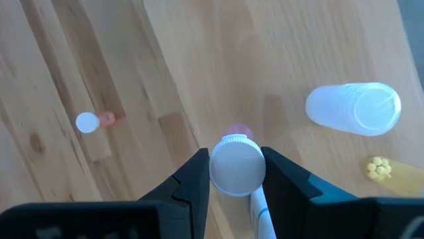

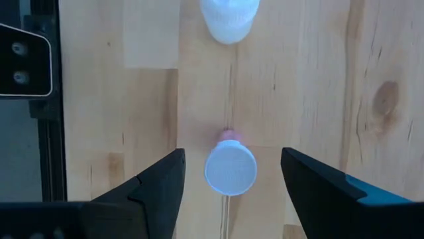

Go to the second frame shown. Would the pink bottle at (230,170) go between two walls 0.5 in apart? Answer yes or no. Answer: No.
